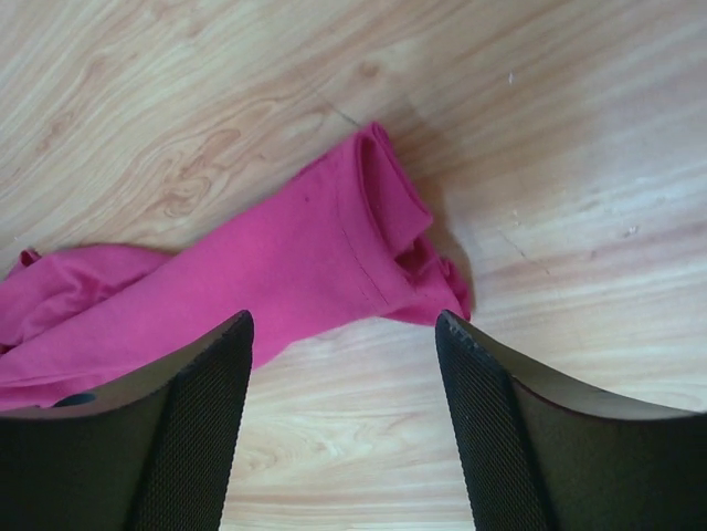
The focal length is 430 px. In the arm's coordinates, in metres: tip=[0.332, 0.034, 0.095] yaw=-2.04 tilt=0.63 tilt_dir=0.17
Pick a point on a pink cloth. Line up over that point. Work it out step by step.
Pink cloth: at (335, 251)
Going straight down, the gripper lands at: (381, 281)
Gap right in the picture ≈ -0.021 m
Gap up in the picture ≈ 0.011 m
Picture right, in the arm's axes = (cos(yaw), sin(yaw)) = (cos(-2.04), sin(-2.04)) = (-0.452, -0.892)
Picture up, in the arm's axes = (-sin(yaw), cos(yaw)) = (0.892, -0.452)
Move = gap right × picture right + gap up × picture up = -0.021 × (-0.452, -0.892) + 0.011 × (0.892, -0.452) = (0.019, 0.014) m
Goal = tip + move = (0.332, 0.034) + (0.019, 0.014) = (0.351, 0.048) m
Length of the move = √(0.019² + 0.014²) = 0.024 m
Lined up already (within 0.02 m)? 0.024 ≥ 0.02, so no
